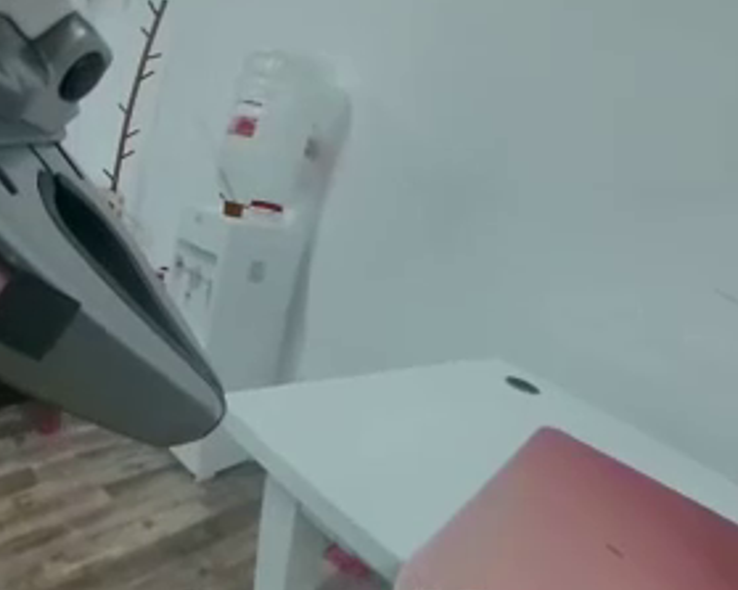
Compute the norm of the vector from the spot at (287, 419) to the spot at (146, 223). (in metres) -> around 2.042m
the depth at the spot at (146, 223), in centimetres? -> around 202.1cm
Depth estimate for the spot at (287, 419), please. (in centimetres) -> around 33.9cm
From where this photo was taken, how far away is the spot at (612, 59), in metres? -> around 0.745m
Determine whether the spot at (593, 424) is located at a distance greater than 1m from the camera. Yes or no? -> no
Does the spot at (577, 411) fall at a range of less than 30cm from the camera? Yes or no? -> no
